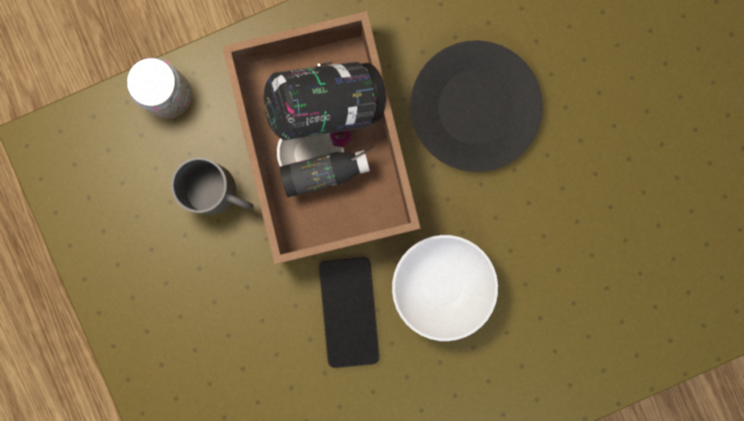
Question: Point (258, 0) nearer to the lens than the mug at pixel (205, 187)?
A) No
B) Yes
Answer: A

Question: Find the distance between point (377, 117) and the camera.
A) 1.58m
B) 4.09m
C) 2.54m
Answer: A

Question: how far away is the plate at pixel (475, 106) from the camera in this shot
A) 1.69m
B) 1.13m
Answer: A

Question: depth from camera for the jar at pixel (324, 99)
A) 2.75m
B) 1.52m
Answer: B

Question: Not the pixel distance, the real one: how far is the jar at pixel (324, 99) from the plate at pixel (475, 106)?
A) 1.28m
B) 0.59m
C) 0.27m
Answer: C

Question: How far off is point (370, 110) from point (308, 196)?
A) 0.09m
B) 0.20m
Answer: B

Question: Let me know whether the bottle at pixel (321, 172) is farther from the camera than 1m.
A) Yes
B) No
Answer: A

Question: what is distance between the mug at pixel (205, 187) and the bottle at pixel (321, 172)
A) 0.19m
B) 0.09m
Answer: A

